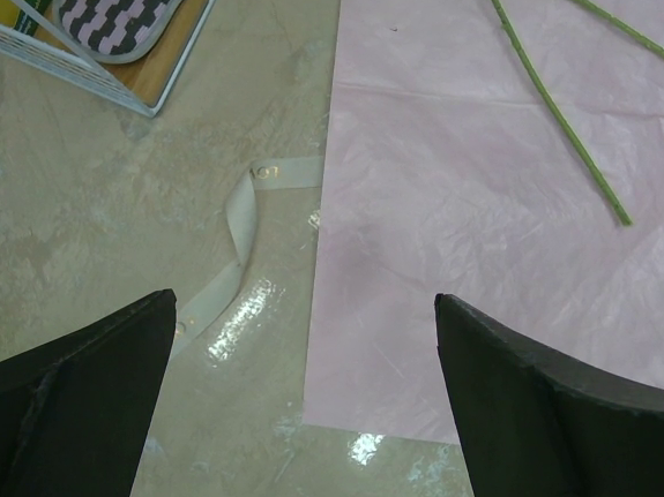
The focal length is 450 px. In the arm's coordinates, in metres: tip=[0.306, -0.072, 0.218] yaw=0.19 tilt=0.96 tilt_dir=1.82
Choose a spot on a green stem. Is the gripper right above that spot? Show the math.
Green stem: at (612, 198)
Where the gripper would land: (335, 291)
Gap right in the picture ≈ 0.213 m
Gap up in the picture ≈ 0.071 m
Picture right, in the arm's axes = (cos(yaw), sin(yaw)) = (cos(0.19), sin(0.19)) = (0.982, 0.189)
Picture up, in the arm's axes = (-sin(yaw), cos(yaw)) = (-0.189, 0.982)
Move = gap right × picture right + gap up × picture up = 0.213 × (0.982, 0.189) + 0.071 × (-0.189, 0.982) = (0.196, 0.110) m
Target = tip + move = (0.306, -0.072) + (0.196, 0.110) = (0.502, 0.038) m
Length of the move = √(0.196² + 0.110²) = 0.225 m
Lined up (within 0.02 m)? 0.225 ≥ 0.02, so no
